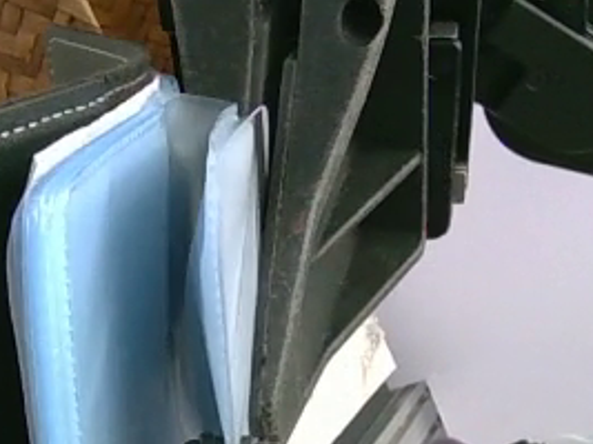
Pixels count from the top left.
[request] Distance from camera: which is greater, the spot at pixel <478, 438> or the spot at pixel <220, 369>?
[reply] The spot at pixel <478, 438>.
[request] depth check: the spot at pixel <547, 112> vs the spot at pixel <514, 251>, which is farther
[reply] The spot at pixel <514, 251>.
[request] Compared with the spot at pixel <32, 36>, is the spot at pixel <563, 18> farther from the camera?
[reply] No.
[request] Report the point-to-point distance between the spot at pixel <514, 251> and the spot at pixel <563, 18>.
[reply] 51.7 cm.
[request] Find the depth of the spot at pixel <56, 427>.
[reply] 9.9 cm.
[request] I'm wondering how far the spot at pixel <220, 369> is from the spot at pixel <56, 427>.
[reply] 3.9 cm.
